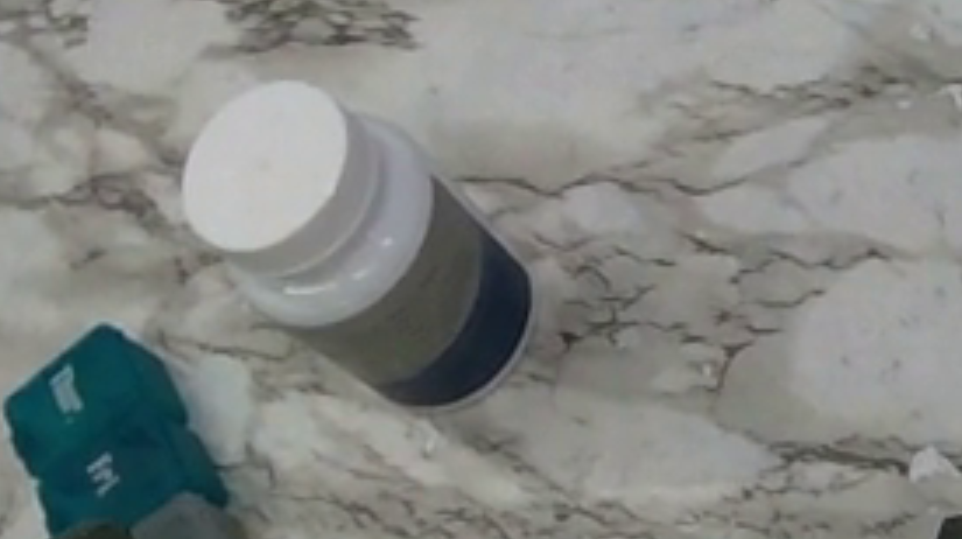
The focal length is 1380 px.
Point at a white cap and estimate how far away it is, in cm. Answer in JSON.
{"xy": [278, 190], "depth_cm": 27.3}
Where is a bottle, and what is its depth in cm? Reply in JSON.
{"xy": [355, 246], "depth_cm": 28.0}
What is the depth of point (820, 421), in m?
0.311
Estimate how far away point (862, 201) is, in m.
0.325
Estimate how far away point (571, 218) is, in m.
0.351
